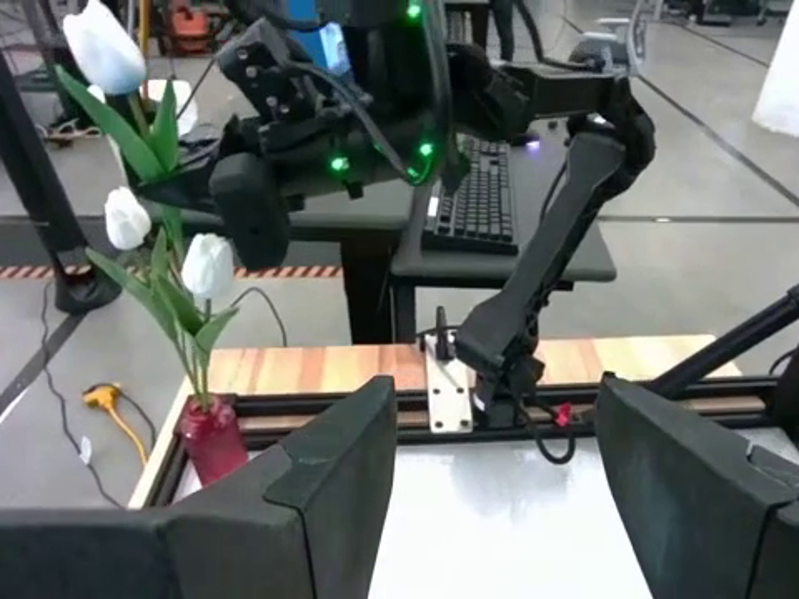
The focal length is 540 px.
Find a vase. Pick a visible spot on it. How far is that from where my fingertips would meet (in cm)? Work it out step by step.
Where the fingertips would meet: pixel (501, 399), depth ≈ 11.0 cm
Vase: pixel (210, 435), depth ≈ 50.4 cm
Forward = object depth − fingertip depth = 50.4 − 11.0 = 39.4 cm
Right of the fingertips ≈ -23.6 cm
Down from the fingertips ≈ 10.4 cm
Distance = √(forward² + right² + down²) = √(39.4² + (-23.6)² + 10.4²) = 47.1 cm
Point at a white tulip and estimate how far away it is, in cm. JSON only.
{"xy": [125, 213], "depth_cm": 42.1}
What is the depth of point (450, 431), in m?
0.630
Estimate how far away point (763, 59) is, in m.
5.353
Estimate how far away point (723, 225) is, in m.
2.869
